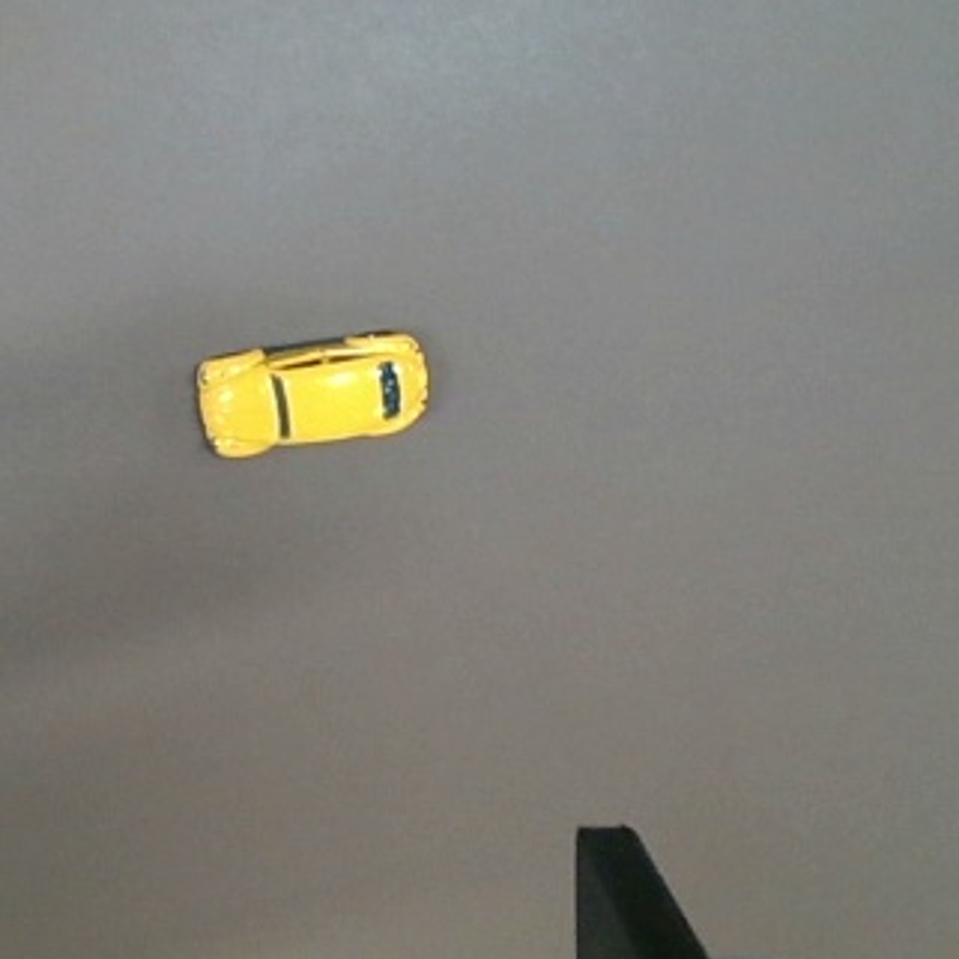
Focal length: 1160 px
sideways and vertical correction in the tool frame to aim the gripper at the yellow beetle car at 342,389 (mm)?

right: 25 mm / up: 33 mm

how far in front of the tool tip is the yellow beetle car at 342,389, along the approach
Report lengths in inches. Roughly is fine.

15 in

